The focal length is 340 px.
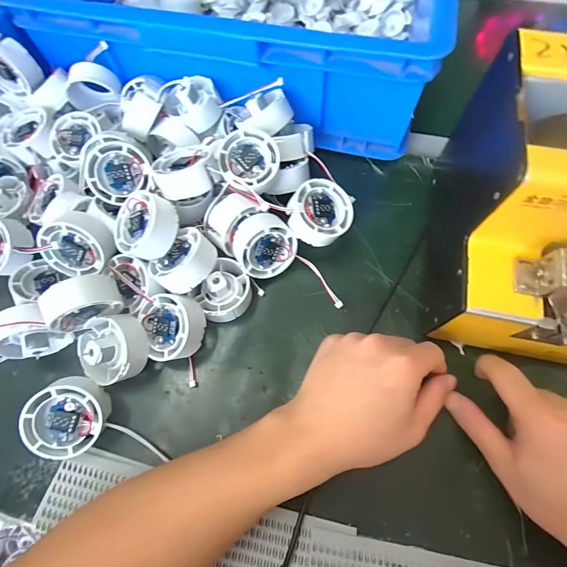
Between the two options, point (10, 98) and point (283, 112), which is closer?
point (283, 112)

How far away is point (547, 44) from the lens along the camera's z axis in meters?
0.21

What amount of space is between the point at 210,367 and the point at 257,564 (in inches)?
5.59

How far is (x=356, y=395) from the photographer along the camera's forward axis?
211 mm

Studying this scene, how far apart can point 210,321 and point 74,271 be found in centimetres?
12.6

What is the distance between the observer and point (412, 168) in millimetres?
368

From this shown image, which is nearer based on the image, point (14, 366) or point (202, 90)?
point (14, 366)

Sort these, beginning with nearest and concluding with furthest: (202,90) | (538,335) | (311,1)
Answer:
(538,335) < (202,90) < (311,1)

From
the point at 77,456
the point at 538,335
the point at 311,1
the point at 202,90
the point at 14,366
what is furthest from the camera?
the point at 311,1

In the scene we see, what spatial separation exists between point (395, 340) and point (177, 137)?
0.27 metres

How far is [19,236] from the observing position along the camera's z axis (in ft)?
1.04

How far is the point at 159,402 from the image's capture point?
0.28m

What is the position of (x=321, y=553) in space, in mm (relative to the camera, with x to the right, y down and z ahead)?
(26, 186, 233)

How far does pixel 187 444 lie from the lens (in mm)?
261

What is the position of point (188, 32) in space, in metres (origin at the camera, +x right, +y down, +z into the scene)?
(-0.084, -0.222, 0.298)

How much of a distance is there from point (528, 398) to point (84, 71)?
1.552 ft

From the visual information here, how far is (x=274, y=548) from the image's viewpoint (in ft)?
0.78

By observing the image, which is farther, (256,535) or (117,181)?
(117,181)

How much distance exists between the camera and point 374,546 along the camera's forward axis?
0.770 ft

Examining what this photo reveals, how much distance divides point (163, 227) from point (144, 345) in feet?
0.32

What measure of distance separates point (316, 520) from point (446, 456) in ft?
0.35

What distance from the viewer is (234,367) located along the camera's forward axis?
0.29 m

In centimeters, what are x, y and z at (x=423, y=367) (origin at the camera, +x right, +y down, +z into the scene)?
(9.3, 5.6, 22.4)
